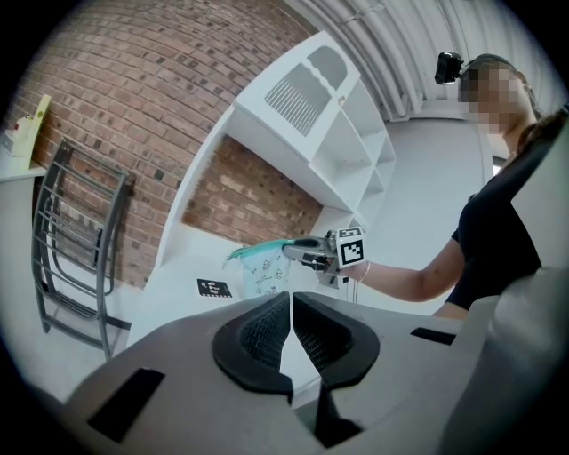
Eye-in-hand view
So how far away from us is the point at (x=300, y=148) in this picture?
400 mm

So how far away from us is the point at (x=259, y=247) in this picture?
322 mm

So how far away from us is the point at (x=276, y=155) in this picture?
504 mm

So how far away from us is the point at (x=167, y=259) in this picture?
349 mm

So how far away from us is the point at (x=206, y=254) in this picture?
538 mm

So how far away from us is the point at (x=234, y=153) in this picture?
574 mm

